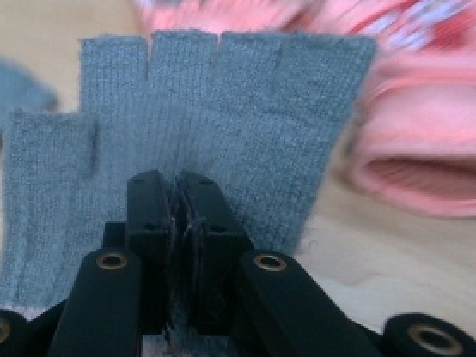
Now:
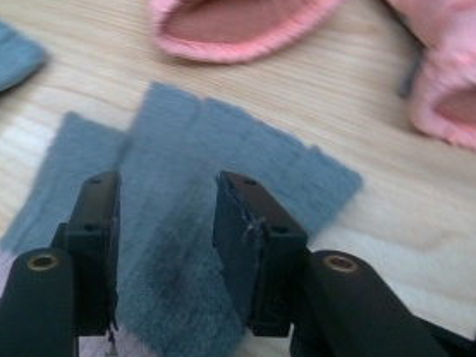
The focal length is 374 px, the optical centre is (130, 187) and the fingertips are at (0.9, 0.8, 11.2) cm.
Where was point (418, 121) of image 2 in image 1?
[354, 180]
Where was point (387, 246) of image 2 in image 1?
[322, 279]
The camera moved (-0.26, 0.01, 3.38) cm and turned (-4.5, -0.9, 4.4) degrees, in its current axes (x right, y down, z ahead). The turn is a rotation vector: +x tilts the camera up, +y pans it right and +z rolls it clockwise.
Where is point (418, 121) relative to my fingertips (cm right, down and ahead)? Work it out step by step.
In image 1: (354, 180)
Lens distortion: small
Corrected for the turn = (354, 180) rotated by (4.5, 0.9, -4.4) degrees = (361, 133)
Disparity in x = 361 - 418 = -57 px
Pixels from centre = 361 - 130 = 231 px
Depth = (focal length * move right - pixels from centre * move ahead) / disparity = (374 * (-0.26) - 231 * 3.38) / (-57) = (-97.24 - 780.78) / (-57) = -878.02 / (-57) = 15.4 cm
Right of the camera ~ 12.0 cm
Down from the camera ~ -2.8 cm
Offset = (right, down, depth) - fingertips = (12.0, -2.8, 15.4) - (0.9, 0.8, 11.2) = (11.1, -3.6, 4.2) cm
Would the fingertips close on that exact spot? no
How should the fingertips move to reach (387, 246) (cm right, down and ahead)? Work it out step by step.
In image 1: (322, 279)
Lens distortion: small
Corrected for the turn = (322, 279) rotated by (4.5, 0.9, -4.4) degrees = (332, 234)
Disparity in x = 332 - 387 = -55 px
Pixels from centre = 332 - 130 = 202 px
Depth = (focal length * move right - pixels from centre * move ahead) / disparity = (374 * (-0.26) - 202 * 3.38) / (-55) = (-97.24 - 682.76) / (-55) = -780 / (-55) = 14.2 cm
Right of the camera = (x - centre x) * depth / focal length = (387 - 130) * 14.2 / 374 = 9.8 cm
Down from the camera = (y - centre y) * depth / focal length = (246 - 187) * 14.2 / 374 = 2.2 cm
Offset = (right, down, depth) - fingertips = (9.8, 2.2, 14.2) - (0.9, 0.8, 11.2) = (8.9, 1.4, 3.0) cm
Would the fingertips close on that exact spot? no
